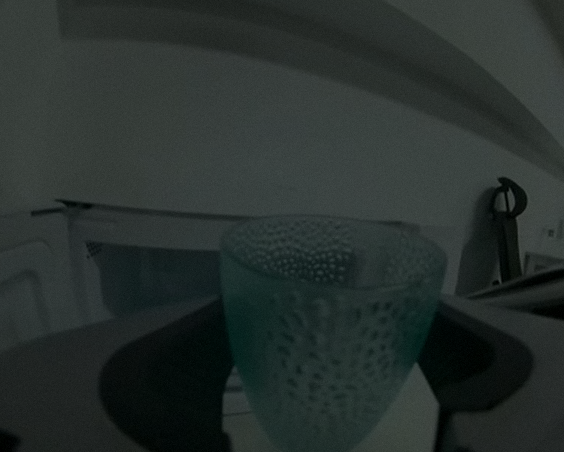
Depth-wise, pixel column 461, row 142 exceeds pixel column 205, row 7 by 24.8 centimetres.
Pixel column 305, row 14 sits 40.2 centimetres from the camera.
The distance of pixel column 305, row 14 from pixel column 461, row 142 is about 68.9 centimetres.
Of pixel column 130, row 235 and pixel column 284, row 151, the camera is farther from pixel column 284, row 151.
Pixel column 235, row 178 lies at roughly 46.3 centimetres from the camera.
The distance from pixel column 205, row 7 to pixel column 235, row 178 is 40.2 centimetres.
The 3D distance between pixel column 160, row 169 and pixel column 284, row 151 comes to 25.7 centimetres.
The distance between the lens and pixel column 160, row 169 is 42.5 centimetres.
